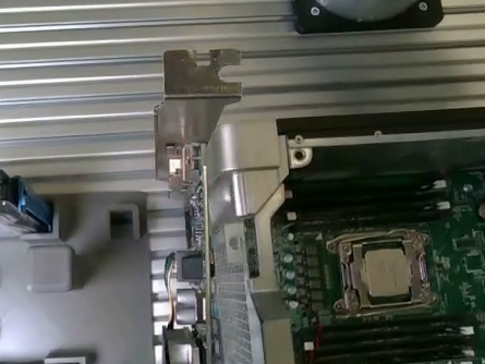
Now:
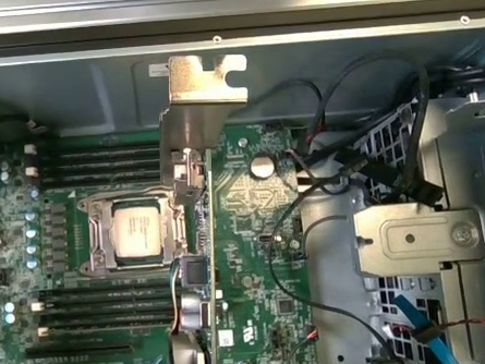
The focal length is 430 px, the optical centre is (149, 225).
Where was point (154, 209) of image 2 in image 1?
[399, 251]
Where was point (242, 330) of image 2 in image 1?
[481, 361]
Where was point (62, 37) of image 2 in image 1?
[456, 117]
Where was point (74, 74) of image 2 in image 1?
[433, 144]
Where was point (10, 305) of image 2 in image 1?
hidden
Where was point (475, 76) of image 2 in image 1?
out of view
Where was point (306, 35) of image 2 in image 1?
out of view
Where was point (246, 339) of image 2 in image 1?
out of view
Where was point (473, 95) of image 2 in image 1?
out of view
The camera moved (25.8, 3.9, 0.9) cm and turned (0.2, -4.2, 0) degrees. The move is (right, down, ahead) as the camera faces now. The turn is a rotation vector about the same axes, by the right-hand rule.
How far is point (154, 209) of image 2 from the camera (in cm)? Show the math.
Match in image 1: (399, 251)
Lens distortion: small
Corrected for the turn = (399, 251) rotated by (-0.2, 4.2, 0) degrees = (443, 254)
Shift in x = 443 − 154 = 289 px
Pixels from centre = 443 − 149 = 294 px
Depth = (focal length × move right − pixels from centre × move ahead) / shift = (430 × 25.8 − 294 × 0.9) / 289 = (11094 − 264.6) / 289 = 10829.4 / 289 = 37.5 cm
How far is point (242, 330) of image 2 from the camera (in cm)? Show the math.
Match in image 1: (481, 361)
Lens distortion: small
Corrected for the turn = (481, 361) rotated by (-0.2, 4.2, 0) degrees = (535, 371)
Shift in x = 535 − 242 = 293 px
Pixels from centre = 535 − 149 = 386 px
Depth = (focal length × move right − pixels from centre × move ahead) / shift = (430 × 25.8 − 386 × 0.9) / 293 = (11094 − 347.4) / 293 = 10746.6 / 293 = 36.7 cm
